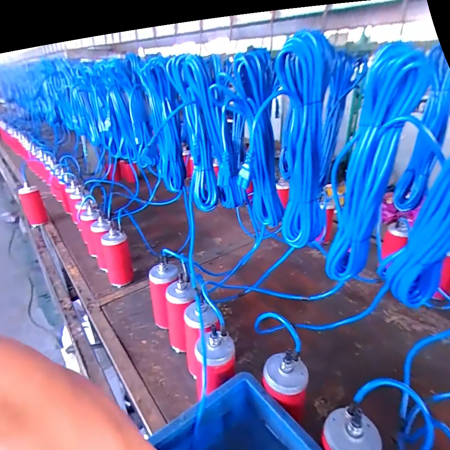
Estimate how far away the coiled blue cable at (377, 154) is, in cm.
45.4
